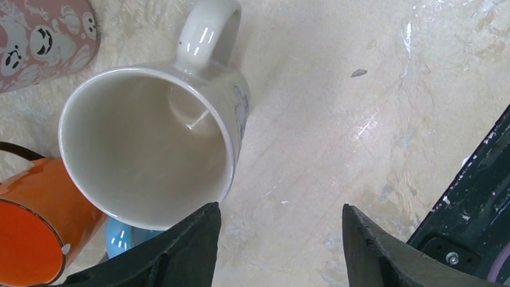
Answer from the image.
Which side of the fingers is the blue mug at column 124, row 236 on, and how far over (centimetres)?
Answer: Left: 11.8cm.
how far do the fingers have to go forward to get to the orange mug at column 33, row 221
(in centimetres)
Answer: 5.5cm.
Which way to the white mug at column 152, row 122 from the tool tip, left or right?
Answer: Left.
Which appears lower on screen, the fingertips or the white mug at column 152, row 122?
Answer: The fingertips.
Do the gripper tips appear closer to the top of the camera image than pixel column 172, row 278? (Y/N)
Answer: Y.
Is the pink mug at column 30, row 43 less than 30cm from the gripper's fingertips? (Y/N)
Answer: Y.
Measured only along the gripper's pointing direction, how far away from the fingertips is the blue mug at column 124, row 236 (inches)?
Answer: 1.5in.
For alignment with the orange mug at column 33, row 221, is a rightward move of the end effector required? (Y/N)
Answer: N.
